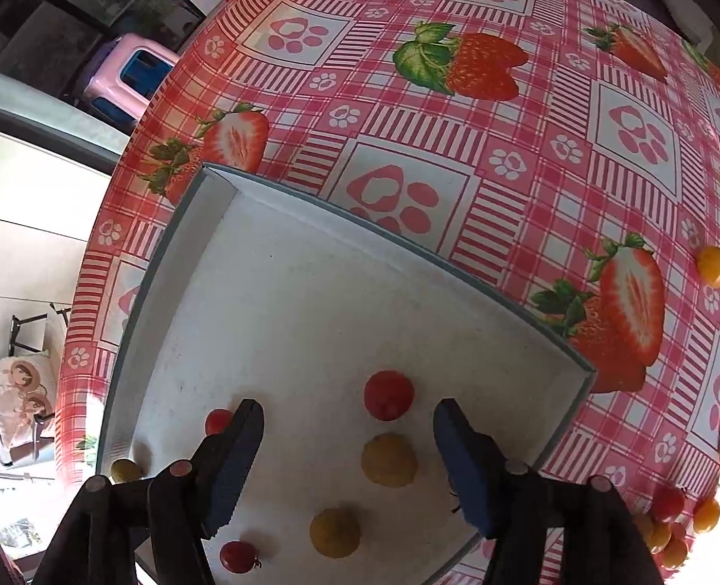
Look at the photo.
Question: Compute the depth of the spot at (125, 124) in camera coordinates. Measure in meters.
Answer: 0.859 m

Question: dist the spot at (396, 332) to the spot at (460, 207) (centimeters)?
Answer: 6.8 cm

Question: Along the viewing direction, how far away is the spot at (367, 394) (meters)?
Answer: 0.134 m

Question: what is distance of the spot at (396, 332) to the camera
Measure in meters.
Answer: 0.141 m

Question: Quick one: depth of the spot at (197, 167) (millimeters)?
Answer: 181 mm

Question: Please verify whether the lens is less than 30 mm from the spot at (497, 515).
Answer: no

